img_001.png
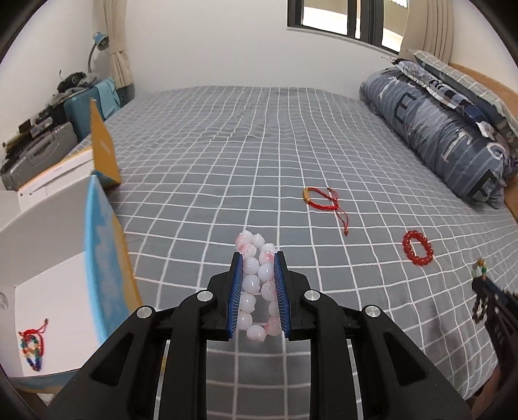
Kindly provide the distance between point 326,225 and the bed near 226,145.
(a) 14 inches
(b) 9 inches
a
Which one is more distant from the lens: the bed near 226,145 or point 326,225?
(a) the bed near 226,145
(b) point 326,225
a
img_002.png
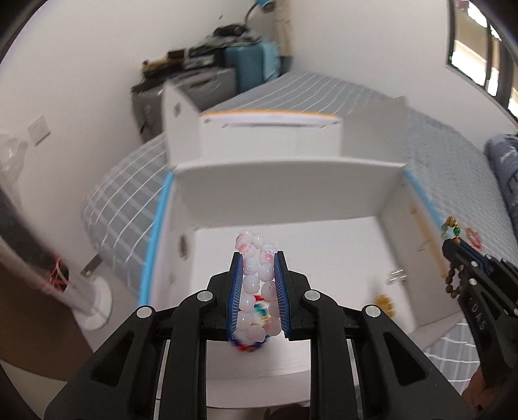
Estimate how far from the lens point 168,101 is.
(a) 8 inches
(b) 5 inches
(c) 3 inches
a
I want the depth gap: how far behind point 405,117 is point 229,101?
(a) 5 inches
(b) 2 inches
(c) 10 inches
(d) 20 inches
d
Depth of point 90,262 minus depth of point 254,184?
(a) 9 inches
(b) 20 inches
b
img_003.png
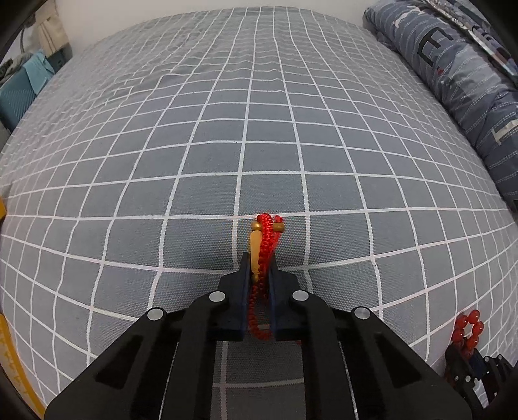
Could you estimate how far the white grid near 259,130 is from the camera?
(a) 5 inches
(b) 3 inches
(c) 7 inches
c
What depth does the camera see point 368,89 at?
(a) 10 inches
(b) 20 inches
a
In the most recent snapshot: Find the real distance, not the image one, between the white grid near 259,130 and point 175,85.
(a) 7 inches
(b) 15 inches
a
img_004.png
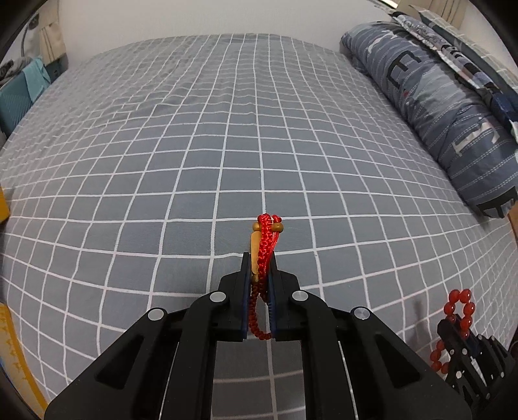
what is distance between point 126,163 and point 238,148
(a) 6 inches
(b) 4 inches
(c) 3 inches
a
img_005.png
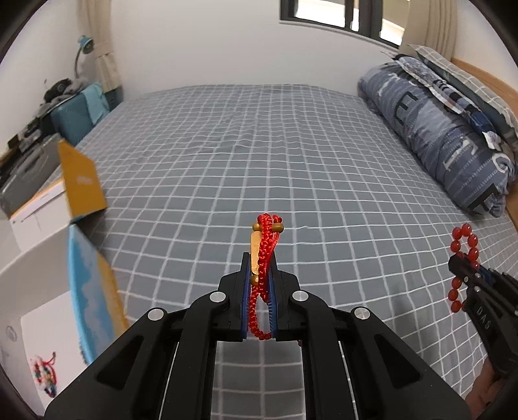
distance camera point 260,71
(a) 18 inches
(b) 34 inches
b
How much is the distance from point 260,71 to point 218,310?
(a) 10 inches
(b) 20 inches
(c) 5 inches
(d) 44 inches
d
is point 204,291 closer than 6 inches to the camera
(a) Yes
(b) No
b
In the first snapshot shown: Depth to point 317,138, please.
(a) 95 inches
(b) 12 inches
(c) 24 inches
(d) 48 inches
c
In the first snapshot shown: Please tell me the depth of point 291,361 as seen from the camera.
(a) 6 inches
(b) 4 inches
a
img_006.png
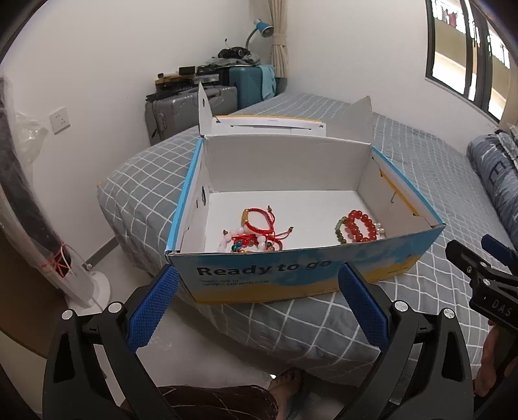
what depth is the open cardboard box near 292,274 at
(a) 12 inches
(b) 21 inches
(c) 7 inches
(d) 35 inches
c
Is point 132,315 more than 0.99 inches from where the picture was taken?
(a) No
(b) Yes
b
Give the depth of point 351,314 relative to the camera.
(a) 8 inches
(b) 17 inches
a
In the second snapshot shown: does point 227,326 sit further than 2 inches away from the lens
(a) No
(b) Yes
b
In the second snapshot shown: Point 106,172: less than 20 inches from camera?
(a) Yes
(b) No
b
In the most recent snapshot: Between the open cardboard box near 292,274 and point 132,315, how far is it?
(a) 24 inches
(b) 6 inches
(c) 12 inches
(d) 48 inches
b
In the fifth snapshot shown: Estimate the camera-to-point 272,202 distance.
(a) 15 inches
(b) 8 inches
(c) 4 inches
a
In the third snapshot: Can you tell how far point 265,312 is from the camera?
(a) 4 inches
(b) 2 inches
a
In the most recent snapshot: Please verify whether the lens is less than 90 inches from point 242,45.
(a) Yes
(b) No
a
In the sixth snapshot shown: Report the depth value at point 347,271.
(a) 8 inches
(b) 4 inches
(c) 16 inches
b
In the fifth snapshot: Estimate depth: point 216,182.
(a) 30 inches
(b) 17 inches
b
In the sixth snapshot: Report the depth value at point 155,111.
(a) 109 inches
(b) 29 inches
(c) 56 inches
b
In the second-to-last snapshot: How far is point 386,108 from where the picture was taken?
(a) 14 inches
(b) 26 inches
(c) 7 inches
b
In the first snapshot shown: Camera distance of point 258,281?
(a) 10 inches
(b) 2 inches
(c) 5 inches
c
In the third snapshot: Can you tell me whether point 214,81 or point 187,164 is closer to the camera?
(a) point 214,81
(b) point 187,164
b
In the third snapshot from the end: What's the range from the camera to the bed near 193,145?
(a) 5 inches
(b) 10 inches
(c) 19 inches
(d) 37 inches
b
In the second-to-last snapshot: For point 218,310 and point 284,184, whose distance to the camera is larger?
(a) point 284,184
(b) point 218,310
a
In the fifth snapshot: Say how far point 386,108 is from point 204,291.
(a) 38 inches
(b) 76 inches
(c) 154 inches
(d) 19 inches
a
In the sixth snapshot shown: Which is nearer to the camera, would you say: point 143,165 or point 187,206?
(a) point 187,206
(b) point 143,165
a
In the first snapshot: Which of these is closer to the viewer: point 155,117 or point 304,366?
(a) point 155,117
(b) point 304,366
b
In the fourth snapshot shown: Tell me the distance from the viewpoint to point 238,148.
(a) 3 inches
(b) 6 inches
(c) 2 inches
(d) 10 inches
d
